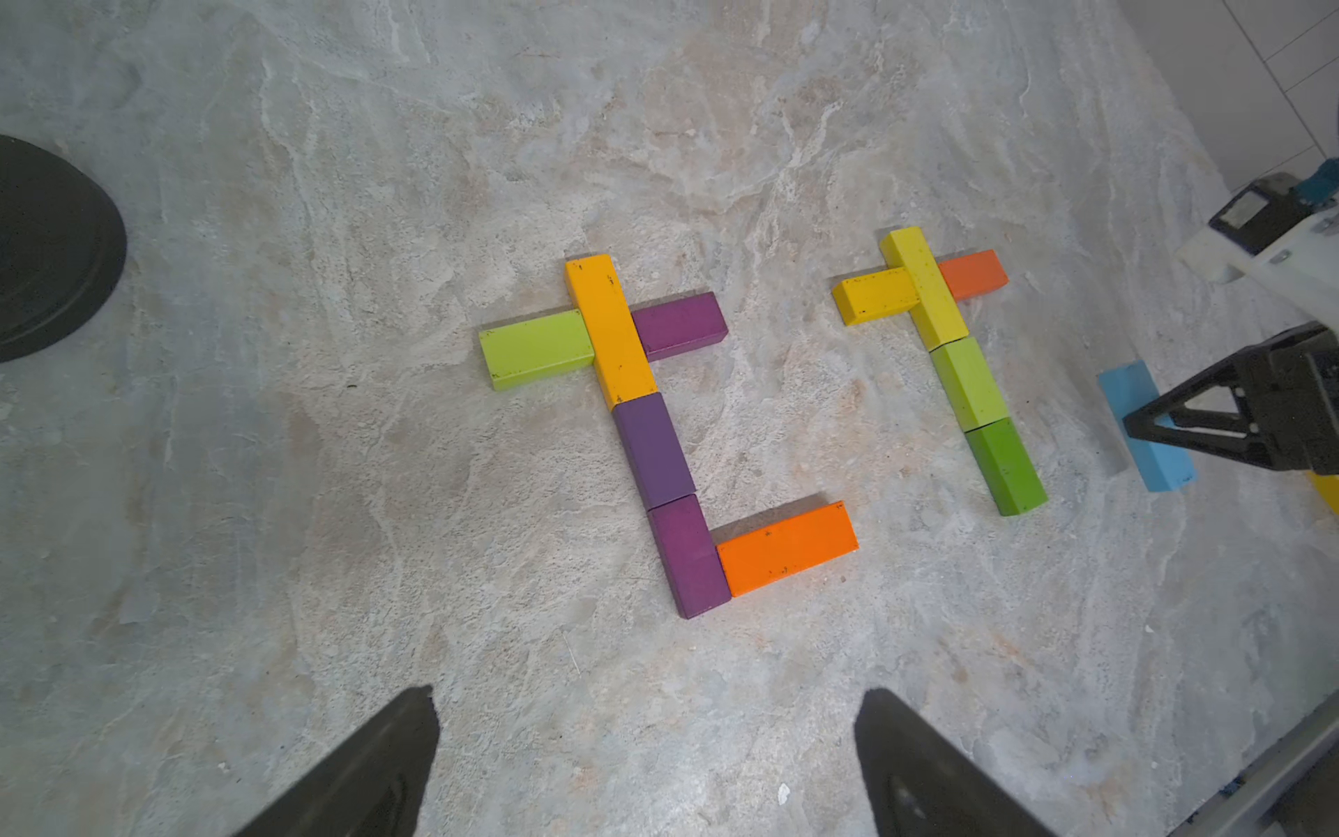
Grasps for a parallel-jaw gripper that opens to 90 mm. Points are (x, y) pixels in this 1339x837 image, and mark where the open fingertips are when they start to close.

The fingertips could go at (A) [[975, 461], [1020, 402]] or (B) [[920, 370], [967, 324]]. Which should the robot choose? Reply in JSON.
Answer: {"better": "B", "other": "off_balance"}

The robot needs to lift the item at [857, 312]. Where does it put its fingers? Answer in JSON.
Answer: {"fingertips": [[925, 399], [991, 356]]}

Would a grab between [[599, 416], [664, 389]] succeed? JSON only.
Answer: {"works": true}

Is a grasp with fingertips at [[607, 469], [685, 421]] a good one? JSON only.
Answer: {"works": true}

